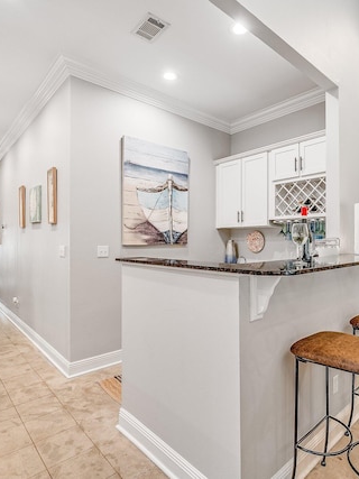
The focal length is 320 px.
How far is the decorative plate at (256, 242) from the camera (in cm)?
427.0
